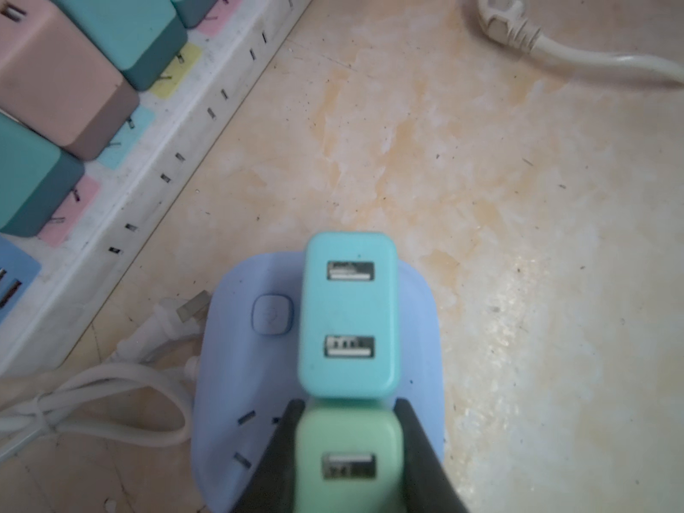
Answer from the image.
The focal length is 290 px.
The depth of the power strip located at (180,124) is 14.8 cm.
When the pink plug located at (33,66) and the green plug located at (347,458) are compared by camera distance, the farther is the pink plug.
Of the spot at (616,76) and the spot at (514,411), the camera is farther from the spot at (616,76).
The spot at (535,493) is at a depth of 12.6 cm.
